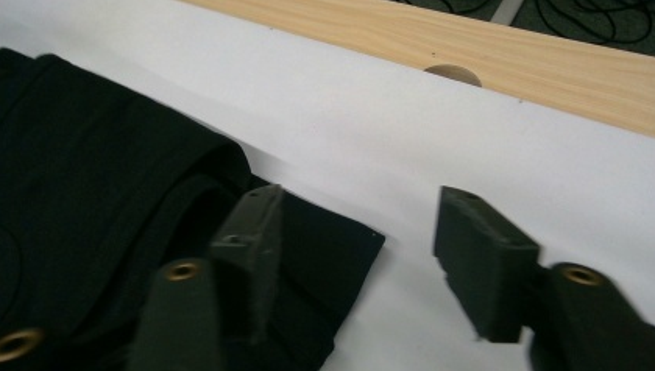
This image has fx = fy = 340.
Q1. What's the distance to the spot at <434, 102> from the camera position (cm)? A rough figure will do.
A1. The depth is 22 centimetres.

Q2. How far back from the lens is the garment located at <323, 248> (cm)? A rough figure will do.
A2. Estimated at 17 centimetres.

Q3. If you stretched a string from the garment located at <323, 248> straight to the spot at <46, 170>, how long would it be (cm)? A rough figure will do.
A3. I get 19 centimetres.

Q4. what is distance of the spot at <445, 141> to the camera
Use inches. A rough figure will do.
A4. 8 inches from the camera.

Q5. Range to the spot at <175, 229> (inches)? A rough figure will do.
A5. I'd say 7 inches.

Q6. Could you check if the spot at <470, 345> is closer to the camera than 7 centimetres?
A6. No

